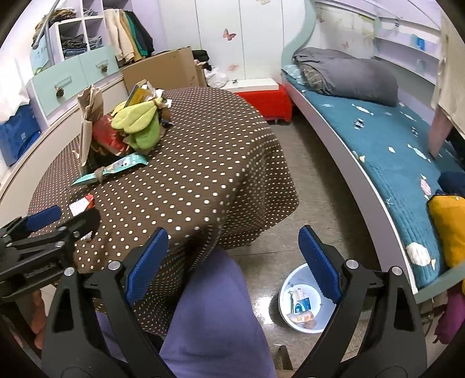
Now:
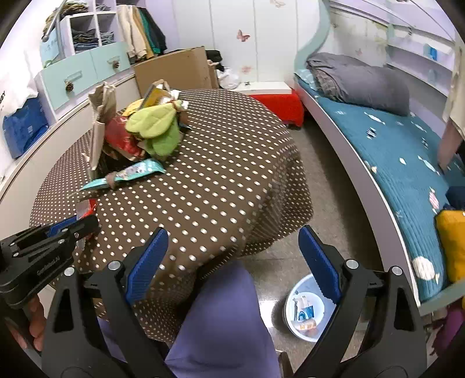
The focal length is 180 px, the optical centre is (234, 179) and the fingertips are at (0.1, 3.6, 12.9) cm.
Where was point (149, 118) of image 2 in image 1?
[131, 115]
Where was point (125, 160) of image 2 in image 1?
[112, 156]
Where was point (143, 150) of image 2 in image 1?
[128, 145]
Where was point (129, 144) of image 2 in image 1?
[115, 141]
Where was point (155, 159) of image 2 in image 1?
[139, 153]
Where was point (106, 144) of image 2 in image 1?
[94, 141]
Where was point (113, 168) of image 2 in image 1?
[101, 163]
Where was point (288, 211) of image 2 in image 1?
[272, 200]
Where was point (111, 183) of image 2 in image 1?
[99, 177]
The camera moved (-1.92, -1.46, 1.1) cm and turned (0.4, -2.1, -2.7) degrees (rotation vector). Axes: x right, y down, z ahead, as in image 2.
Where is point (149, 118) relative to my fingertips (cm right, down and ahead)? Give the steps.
Match in image 1: (131, 115)
Lens distortion: too large to triangulate
Estimated depth ~ 19.0 cm
Right of the camera ~ -10.2 cm
Down from the camera ~ -7.3 cm
Offset = (right, down, depth) - fingertips = (-10.2, -7.3, 19.0) - (0.1, 3.6, 12.9) = (-10.3, -10.9, 6.1) cm
Would closing now pinch that exact spot? no
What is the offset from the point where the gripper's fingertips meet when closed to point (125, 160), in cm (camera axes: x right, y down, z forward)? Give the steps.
Match in image 1: (112, 156)
Lens distortion: too large to triangulate
Estimated depth ~ 21.7 cm
Right of the camera ~ -15.2 cm
Down from the camera ~ -2.6 cm
Offset = (right, down, depth) - fingertips = (-15.2, -2.6, 21.7) - (0.1, 3.6, 12.9) = (-15.3, -6.2, 8.8) cm
Would closing now pinch that exact spot? no
